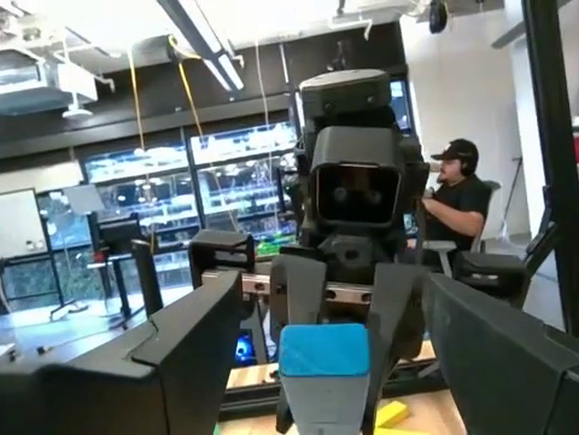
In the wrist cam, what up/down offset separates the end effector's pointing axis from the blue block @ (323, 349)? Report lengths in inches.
down by 0.5 inches

